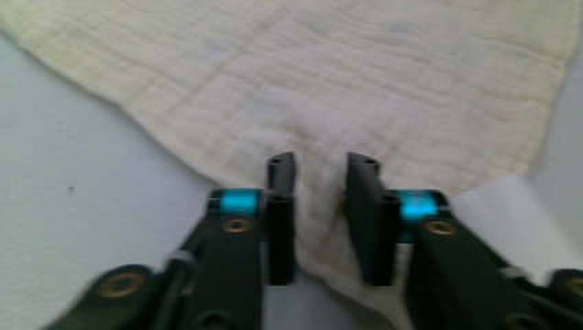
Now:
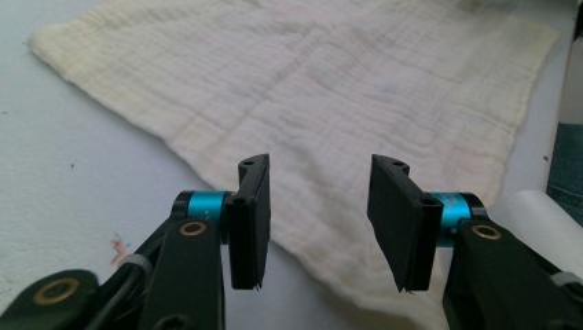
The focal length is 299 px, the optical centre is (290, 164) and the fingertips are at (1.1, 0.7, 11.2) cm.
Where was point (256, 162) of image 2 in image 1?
[283, 161]
